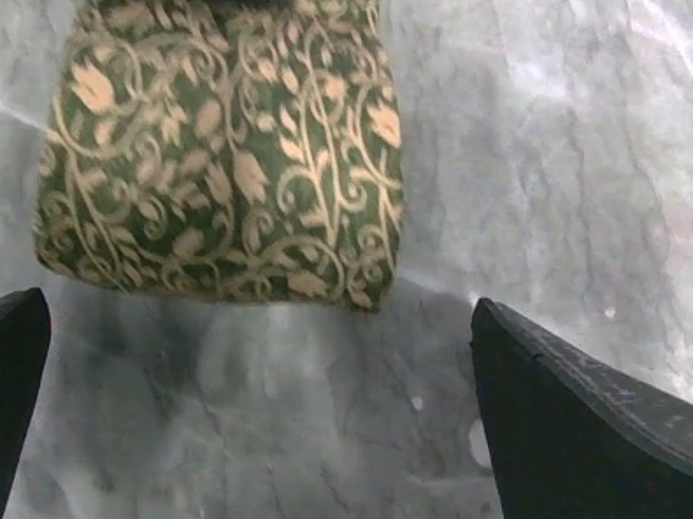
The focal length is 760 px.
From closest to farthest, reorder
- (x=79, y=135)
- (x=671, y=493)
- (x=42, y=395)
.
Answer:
(x=671, y=493), (x=79, y=135), (x=42, y=395)

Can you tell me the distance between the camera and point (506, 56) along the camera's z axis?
6.70 inches

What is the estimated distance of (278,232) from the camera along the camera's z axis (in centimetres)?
11.9

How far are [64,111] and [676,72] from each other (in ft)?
0.430

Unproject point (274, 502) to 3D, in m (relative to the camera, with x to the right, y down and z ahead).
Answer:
(-0.015, 0.049, 0.155)

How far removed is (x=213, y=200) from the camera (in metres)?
0.116

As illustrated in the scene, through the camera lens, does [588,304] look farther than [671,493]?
Yes

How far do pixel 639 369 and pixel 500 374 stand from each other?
0.044 meters

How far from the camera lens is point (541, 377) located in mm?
112

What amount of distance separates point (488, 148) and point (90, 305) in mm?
93

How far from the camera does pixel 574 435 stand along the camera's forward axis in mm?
99

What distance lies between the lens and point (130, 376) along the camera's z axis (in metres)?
0.157

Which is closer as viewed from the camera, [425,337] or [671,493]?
[671,493]

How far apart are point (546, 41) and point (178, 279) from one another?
102 mm

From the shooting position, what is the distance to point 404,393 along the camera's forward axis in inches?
6.25

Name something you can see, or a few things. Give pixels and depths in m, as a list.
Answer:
- roll (223, 160): 0.116 m

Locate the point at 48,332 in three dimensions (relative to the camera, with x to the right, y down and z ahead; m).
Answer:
(-0.059, 0.014, 0.147)

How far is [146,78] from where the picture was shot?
115mm
